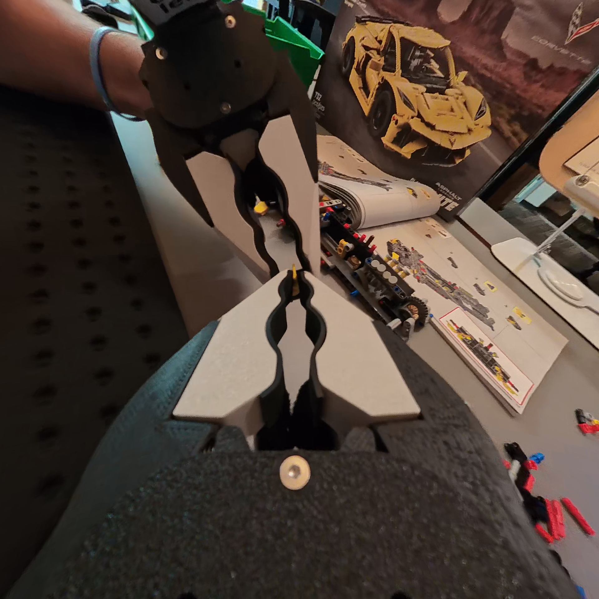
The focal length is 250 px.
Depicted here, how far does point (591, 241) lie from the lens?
252.4 cm

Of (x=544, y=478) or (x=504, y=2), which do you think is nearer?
(x=544, y=478)

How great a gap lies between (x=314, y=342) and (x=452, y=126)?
461mm

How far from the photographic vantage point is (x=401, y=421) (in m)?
0.063

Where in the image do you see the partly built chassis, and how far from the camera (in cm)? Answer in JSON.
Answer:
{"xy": [372, 275], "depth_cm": 26.6}

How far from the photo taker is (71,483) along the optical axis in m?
0.112

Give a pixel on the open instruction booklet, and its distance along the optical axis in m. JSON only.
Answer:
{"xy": [479, 311], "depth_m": 0.317}

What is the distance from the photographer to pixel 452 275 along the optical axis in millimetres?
346

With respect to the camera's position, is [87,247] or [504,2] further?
[504,2]

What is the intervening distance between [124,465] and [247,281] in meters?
0.188

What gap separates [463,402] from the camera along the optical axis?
6.7cm

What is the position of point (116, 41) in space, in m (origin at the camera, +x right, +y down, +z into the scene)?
(-0.144, -0.203, 0.198)

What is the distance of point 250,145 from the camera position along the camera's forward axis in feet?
0.544

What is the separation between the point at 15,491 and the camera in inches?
4.16

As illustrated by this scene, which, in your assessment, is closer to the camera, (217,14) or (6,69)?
(217,14)

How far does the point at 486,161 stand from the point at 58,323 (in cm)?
53.1

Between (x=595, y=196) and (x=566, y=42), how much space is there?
0.180 metres

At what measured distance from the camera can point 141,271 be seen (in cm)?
18.5

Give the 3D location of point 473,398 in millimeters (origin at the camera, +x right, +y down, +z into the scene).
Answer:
(163, 93, 236)
